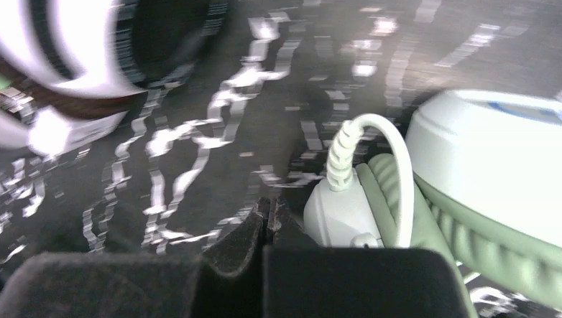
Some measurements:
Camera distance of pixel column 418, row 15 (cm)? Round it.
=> It's roughly 15 cm from the lens.
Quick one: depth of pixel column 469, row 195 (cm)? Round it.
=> I'd say 11 cm.
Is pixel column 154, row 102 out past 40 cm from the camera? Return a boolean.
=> False
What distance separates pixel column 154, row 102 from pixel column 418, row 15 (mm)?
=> About 156 mm apart.
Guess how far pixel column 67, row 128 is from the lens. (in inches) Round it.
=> 6 in from the camera.
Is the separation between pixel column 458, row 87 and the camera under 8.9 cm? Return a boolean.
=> False
